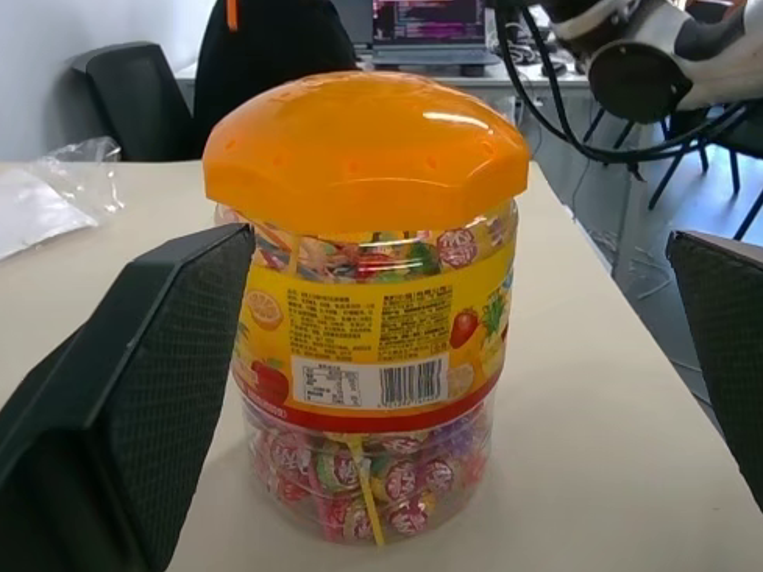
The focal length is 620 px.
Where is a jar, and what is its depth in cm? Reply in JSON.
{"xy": [369, 301], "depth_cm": 22.6}
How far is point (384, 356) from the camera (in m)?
0.235
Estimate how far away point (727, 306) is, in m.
0.085
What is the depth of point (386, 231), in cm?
22.0
